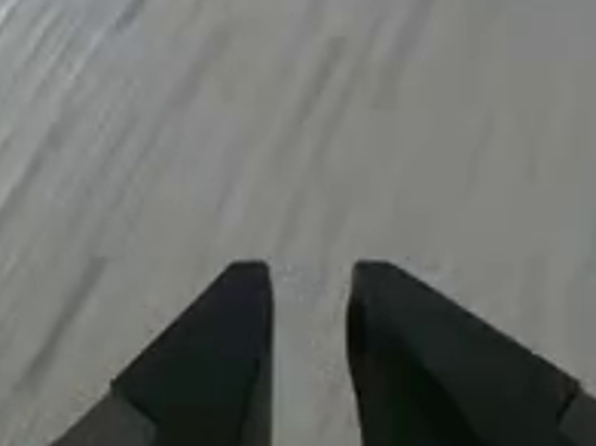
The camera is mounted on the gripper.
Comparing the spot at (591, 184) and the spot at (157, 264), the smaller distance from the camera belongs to the spot at (157, 264).
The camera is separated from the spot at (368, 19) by 20.3 cm.
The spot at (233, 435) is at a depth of 6.8 cm.
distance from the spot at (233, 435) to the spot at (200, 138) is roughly 11.5 cm
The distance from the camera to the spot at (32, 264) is 15.8 cm.
